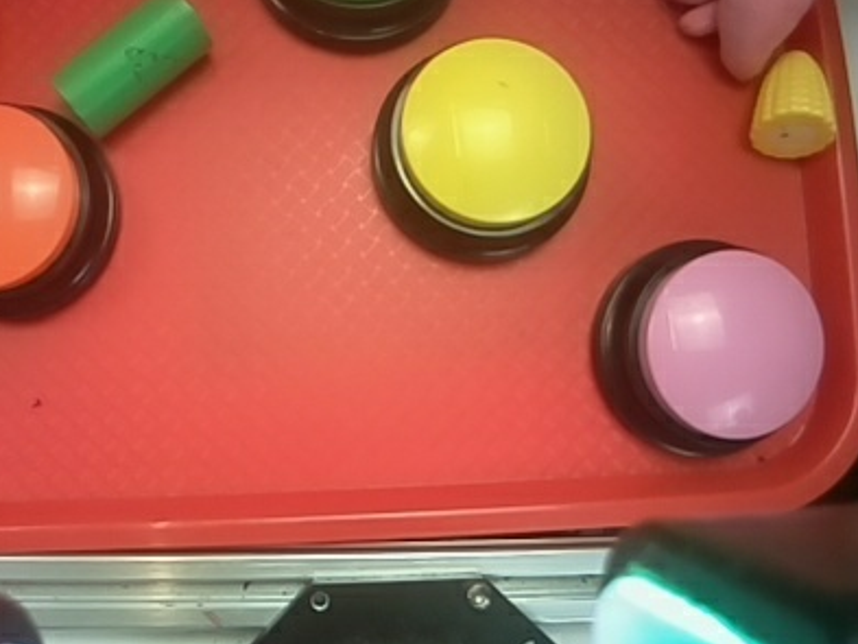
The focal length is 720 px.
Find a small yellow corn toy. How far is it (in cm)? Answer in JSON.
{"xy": [795, 108], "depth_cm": 28.5}
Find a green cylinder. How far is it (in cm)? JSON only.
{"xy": [132, 60], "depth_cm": 27.5}
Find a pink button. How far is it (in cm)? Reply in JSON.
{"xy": [719, 346], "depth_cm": 27.3}
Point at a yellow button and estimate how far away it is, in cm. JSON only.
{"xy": [490, 142], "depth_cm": 26.7}
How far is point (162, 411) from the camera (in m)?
0.293
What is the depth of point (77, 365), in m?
0.292
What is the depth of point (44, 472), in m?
0.290
